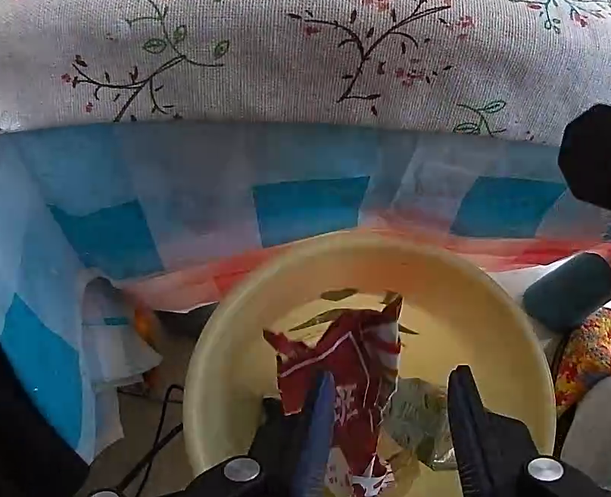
Operator: Is it the point at x=75, y=93 or the point at x=608, y=364 that's farther from the camera?
Robot: point at x=608, y=364
Operator: What's the camera depth reading for the yellow bin seen at x=237, y=317, in mm?
Robot: 274
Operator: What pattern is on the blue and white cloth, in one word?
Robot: Checked
Operator: For this image, determine the depth of the point at x=322, y=133. Use mm.
Robot: 171
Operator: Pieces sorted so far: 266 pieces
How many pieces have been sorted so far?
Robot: So far, 266 pieces have been sorted.
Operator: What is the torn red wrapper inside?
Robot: It is inside the round yellow basin.
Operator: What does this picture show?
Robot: A gripper reaches over a round yellow basin with crumpled wrappers in it, in front of hanging checked and printed cloth.
